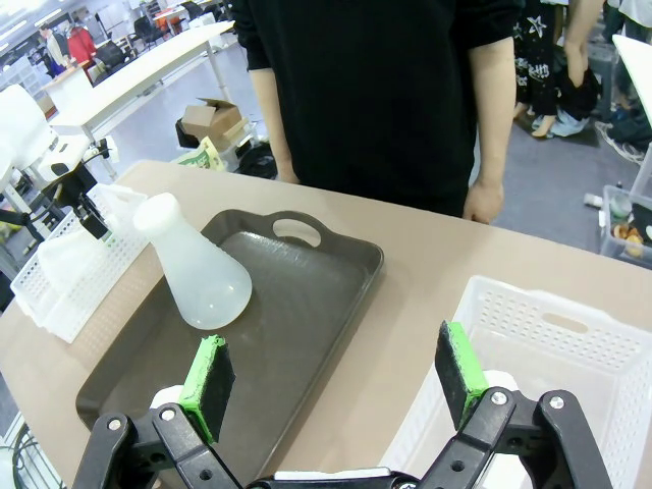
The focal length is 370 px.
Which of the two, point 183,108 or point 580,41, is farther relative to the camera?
point 183,108

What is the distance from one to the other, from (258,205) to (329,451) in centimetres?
40.4

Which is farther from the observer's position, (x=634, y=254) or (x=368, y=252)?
(x=634, y=254)

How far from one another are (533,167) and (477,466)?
203.2 cm

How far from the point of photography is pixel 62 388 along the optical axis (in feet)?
1.456

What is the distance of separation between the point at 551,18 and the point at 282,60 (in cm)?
184.3

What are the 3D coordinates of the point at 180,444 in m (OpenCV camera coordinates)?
(-0.036, 0.046, 0.077)

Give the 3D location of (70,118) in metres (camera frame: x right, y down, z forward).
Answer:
(-1.255, -0.664, 1.418)

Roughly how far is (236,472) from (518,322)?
335 millimetres

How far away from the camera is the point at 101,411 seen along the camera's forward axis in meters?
0.407

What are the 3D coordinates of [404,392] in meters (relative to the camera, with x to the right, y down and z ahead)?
(0.081, 0.144, 0.361)

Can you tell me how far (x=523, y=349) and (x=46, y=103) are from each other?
6653 millimetres

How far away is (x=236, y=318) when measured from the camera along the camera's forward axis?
46.3 centimetres

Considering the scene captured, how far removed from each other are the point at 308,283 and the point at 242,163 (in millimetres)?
1959

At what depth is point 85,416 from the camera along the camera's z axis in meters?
0.383

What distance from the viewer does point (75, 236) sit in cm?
55.9

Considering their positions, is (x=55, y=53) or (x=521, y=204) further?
(x=55, y=53)

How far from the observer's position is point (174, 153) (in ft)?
8.931

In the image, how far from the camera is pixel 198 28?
6.487 ft

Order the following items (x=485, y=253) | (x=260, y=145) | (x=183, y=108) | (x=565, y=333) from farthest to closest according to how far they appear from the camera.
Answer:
(x=183, y=108) > (x=260, y=145) > (x=485, y=253) > (x=565, y=333)

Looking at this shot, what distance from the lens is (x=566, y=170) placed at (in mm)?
1659

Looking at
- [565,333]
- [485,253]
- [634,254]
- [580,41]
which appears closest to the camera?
[565,333]

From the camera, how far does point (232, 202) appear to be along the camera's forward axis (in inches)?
24.52
